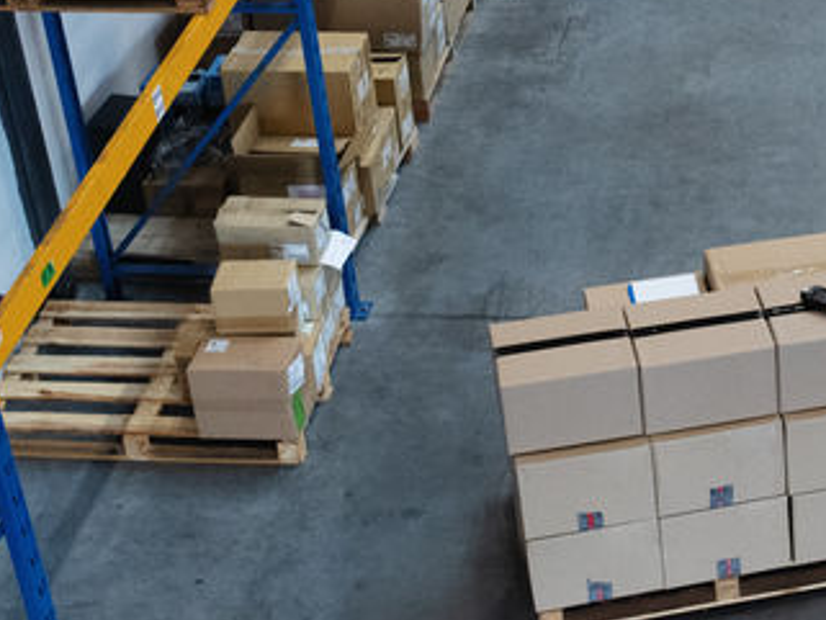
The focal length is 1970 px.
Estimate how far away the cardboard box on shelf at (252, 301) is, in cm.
768.8
